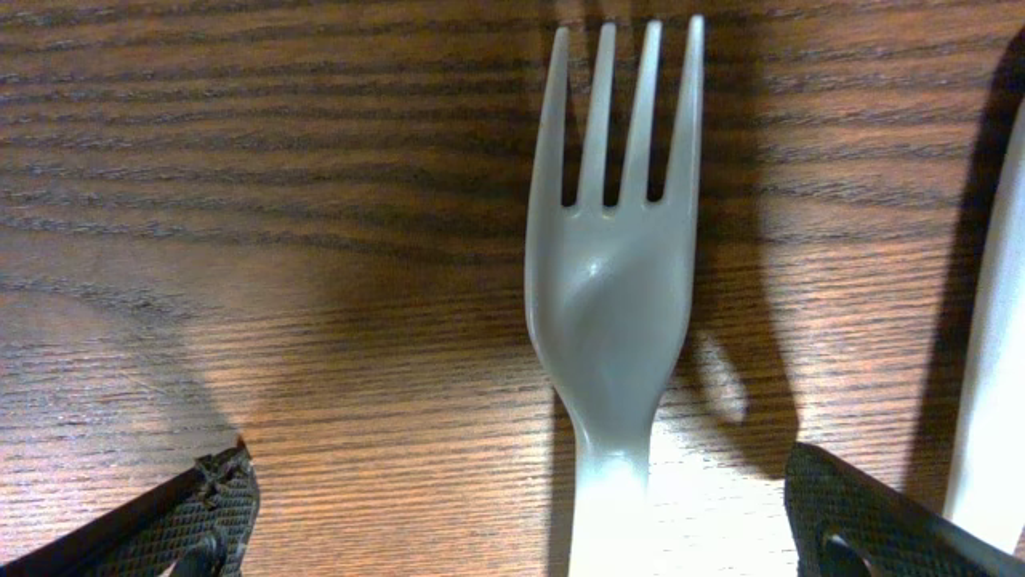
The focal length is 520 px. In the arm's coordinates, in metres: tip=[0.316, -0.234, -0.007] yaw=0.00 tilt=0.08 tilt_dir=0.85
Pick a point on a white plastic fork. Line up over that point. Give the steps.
White plastic fork: at (610, 255)
Going straight down, the gripper lands at: (506, 466)
Error right in the picture: about 0.015 m
Error up in the picture: about 0.043 m
Picture right, in the arm's axes = (cos(yaw), sin(yaw)) = (cos(0.00), sin(0.00)) = (1.000, 0.000)
Picture up, in the arm's axes = (-sin(yaw), cos(yaw)) = (0.000, 1.000)
Move = error right * picture right + error up * picture up = 0.015 * (1.000, 0.000) + 0.043 * (0.000, 1.000) = (0.015, 0.043) m
New position = tip + move = (0.316, -0.234) + (0.015, 0.043) = (0.331, -0.191) m
Distance to move = sqrt(0.015^2 + 0.043^2) = 0.046 m
Lined up before the move (within 0.02 m)? 0.046 >= 0.02, so no
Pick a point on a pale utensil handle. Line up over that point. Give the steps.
Pale utensil handle: at (984, 507)
Going straight down, the gripper lands at: (506, 466)
Error right in the picture: about 0.087 m
Error up in the picture: about -0.005 m
Picture right, in the arm's axes = (cos(yaw), sin(yaw)) = (cos(0.00), sin(0.00)) = (1.000, 0.000)
Picture up, in the arm's axes = (-sin(yaw), cos(yaw)) = (0.000, 1.000)
Move = error right * picture right + error up * picture up = 0.087 * (1.000, 0.000) + (-0.005) * (0.000, 1.000) = (0.087, -0.005) m
New position = tip + move = (0.316, -0.234) + (0.087, -0.005) = (0.403, -0.239) m
Distance to move = sqrt(0.087^2 + (-0.005)^2) = 0.087 m
Lined up before the move (within 0.02 m)? 0.087 >= 0.02, so no
